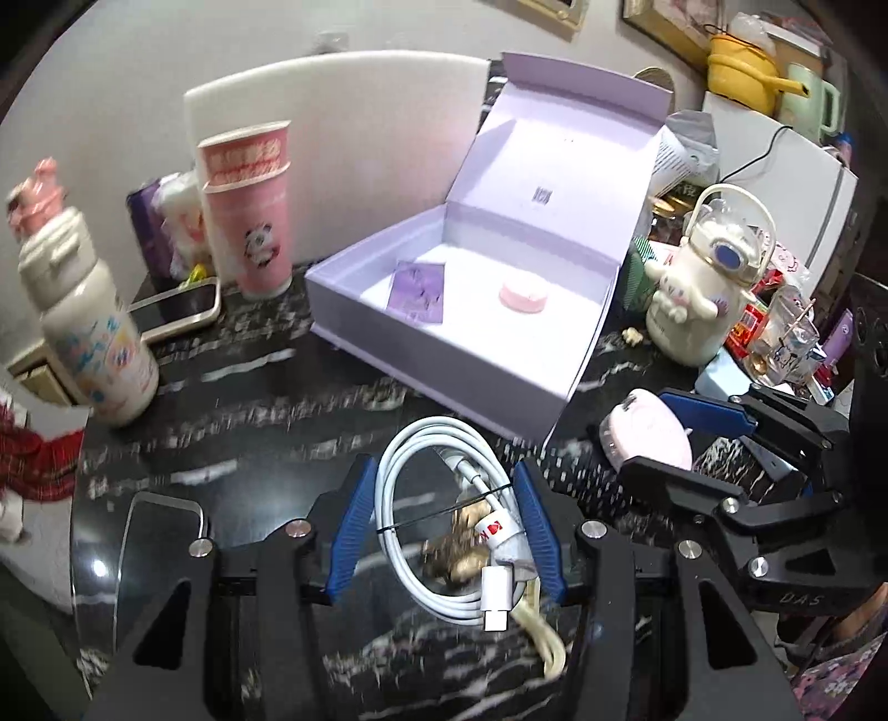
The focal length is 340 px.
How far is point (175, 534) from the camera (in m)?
0.148
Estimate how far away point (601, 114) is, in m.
0.298
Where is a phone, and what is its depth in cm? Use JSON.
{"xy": [186, 309], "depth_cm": 27.7}
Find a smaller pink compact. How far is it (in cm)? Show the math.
Location: (525, 291)
Opposite edges: (502, 284), (546, 299)
Apparent span = sqrt((546 - 502)^2 + (299 - 284)^2) = 46 px
Physical span ≈ 4.6 cm
Depth = focal length * physical span / apparent span = 340 * 4.6 / 46 = 34.0 cm
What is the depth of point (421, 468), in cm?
21.4
